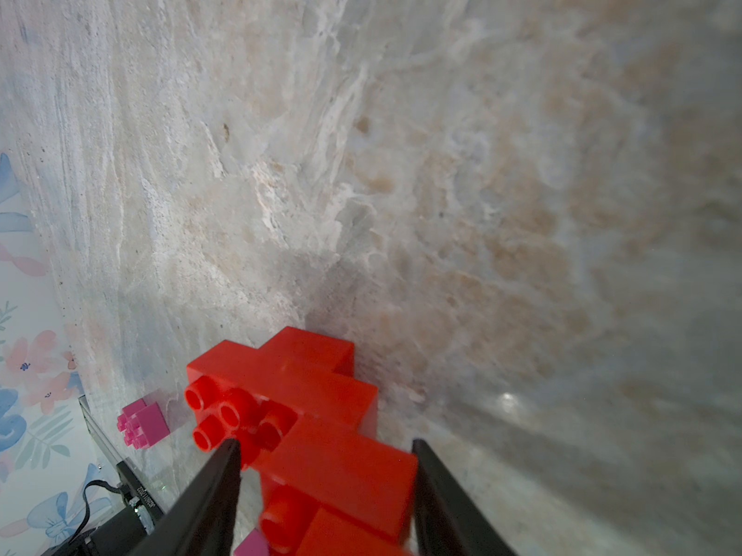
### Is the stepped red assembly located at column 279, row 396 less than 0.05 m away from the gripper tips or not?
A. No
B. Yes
B.

